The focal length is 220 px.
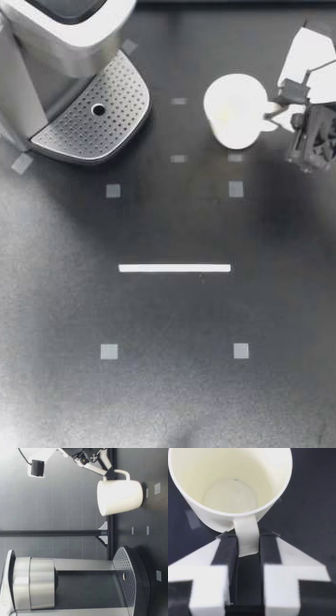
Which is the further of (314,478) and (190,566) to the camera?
(314,478)

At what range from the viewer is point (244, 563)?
0.216 meters

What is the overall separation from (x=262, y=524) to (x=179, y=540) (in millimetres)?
81

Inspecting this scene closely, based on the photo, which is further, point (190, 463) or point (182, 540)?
point (182, 540)

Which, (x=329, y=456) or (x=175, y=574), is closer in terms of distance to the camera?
(x=175, y=574)

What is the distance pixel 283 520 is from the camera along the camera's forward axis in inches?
9.03

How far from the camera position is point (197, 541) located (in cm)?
21.2

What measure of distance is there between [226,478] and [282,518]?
7.2cm

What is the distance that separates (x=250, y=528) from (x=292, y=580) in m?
0.053

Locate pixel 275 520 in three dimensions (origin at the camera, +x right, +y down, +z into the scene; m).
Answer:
(0.024, -0.012, 0.228)

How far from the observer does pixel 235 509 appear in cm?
19.6

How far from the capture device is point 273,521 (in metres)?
0.227

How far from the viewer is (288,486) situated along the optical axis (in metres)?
0.237

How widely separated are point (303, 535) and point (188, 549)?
0.379 ft

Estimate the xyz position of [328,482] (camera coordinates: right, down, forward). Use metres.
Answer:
(0.082, -0.054, 0.244)

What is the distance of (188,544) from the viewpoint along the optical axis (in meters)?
0.210

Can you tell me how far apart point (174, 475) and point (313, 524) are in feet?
0.532

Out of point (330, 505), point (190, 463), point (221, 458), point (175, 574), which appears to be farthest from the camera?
point (330, 505)

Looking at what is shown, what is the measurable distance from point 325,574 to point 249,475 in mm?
131

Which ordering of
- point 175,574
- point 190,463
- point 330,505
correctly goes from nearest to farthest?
point 175,574 → point 190,463 → point 330,505

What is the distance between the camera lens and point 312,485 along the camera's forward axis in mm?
241

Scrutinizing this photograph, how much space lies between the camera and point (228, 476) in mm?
194

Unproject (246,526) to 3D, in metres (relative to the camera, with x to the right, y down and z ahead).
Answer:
(-0.003, -0.003, 0.114)
